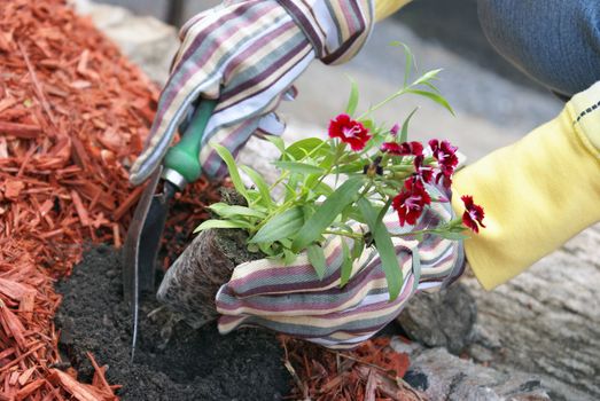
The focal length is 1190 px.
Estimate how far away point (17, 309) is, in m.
0.937
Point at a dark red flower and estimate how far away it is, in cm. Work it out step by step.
Pixel: (444, 160)
Opposite edges: (442, 141), (449, 187)
Size in the image = sqrt((449 - 442)**2 + (187 - 141)**2) = 47 px
True size ~ 3.1 cm
Depth = focal length * true size / size in the image = 1190 * 3.1 / 47 = 78.5 cm
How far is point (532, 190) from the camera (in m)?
0.925
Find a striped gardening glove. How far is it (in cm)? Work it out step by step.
Pixel: (326, 295)
Opposite edges: (218, 324), (461, 249)
Size in the image = sqrt((461 - 218)**2 + (324 - 249)**2) = 254 px
True size ~ 19.4 cm
Depth = focal length * true size / size in the image = 1190 * 19.4 / 254 = 90.9 cm
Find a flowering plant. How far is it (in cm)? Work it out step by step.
Pixel: (347, 188)
Opposite edges: (197, 229), (457, 158)
Size in the image = sqrt((457 - 197)**2 + (229 - 158)**2) = 270 px
True size ~ 18.9 cm
Depth = focal length * true size / size in the image = 1190 * 18.9 / 270 = 83.3 cm
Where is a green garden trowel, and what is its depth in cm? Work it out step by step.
Pixel: (157, 212)
Opposite edges: (132, 359), (203, 100)
Size in the image = sqrt((203 - 132)**2 + (359 - 100)**2) = 269 px
True size ~ 22.3 cm
Depth = focal length * true size / size in the image = 1190 * 22.3 / 269 = 98.7 cm
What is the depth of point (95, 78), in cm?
129.6
